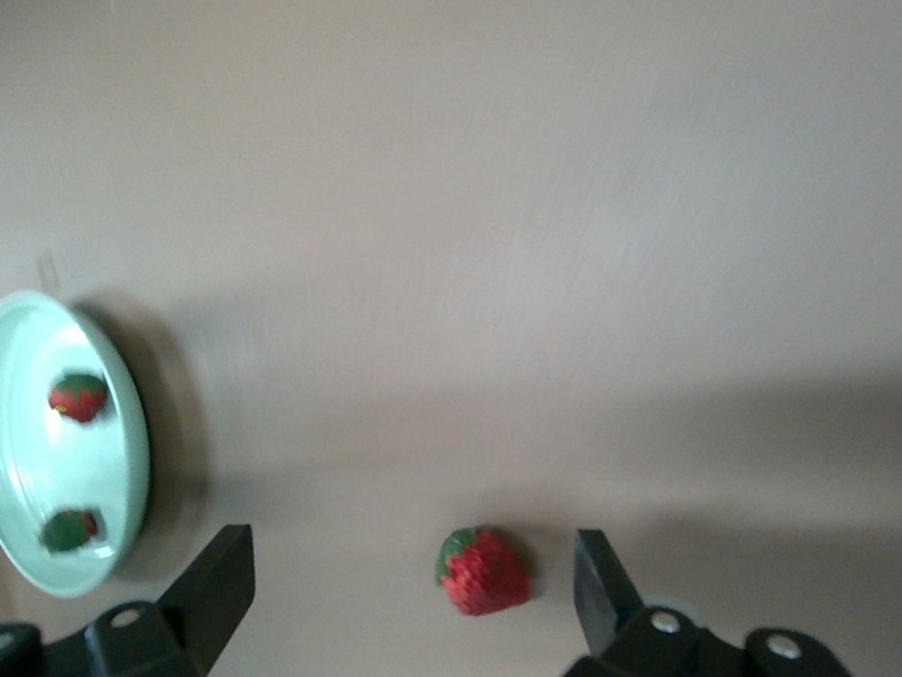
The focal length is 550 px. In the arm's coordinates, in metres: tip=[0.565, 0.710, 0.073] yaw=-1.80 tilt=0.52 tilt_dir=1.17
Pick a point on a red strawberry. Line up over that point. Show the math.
Red strawberry: at (481, 571)
Going straight down, the gripper lands at: (513, 477)
Error right in the picture ≈ -0.008 m
Error up in the picture ≈ -0.036 m
Picture right, in the arm's axes = (cos(yaw), sin(yaw)) = (cos(-1.80), sin(-1.80)) = (-0.227, -0.974)
Picture up, in the arm's axes = (-sin(yaw), cos(yaw)) = (0.974, -0.227)
Move = error right × picture right + error up × picture up = -0.008 × (-0.227, -0.974) + (-0.036) × (0.974, -0.227) = (-0.033, 0.016) m
Goal = tip + move = (0.565, 0.710) + (-0.033, 0.016) = (0.532, 0.726) m
Length of the move = √((-0.033)² + 0.016²) = 0.037 m
Lined up to begin with (within 0.02 m)? 0.037 ≥ 0.02, so no
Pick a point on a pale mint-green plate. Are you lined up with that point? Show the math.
Pale mint-green plate: at (61, 464)
Going straight down, the gripper lands at: (513, 477)
Error right in the picture ≈ -0.344 m
Error up in the picture ≈ -0.032 m (as if seen from straight overhead; perspective puts the point's pixel above the landing spot)
Picture right, in the arm's axes = (cos(yaw), sin(yaw)) = (cos(-1.80), sin(-1.80)) = (-0.227, -0.974)
Picture up, in the arm's axes = (-sin(yaw), cos(yaw)) = (0.974, -0.227)
Move = error right × picture right + error up × picture up = -0.344 × (-0.227, -0.974) + (-0.032) × (0.974, -0.227) = (0.047, 0.342) m
Goal = tip + move = (0.565, 0.710) + (0.047, 0.342) = (0.612, 1.052) m
Length of the move = √(0.047² + 0.342²) = 0.345 m
Lined up (within 0.02 m)? 0.345 ≥ 0.02, so no
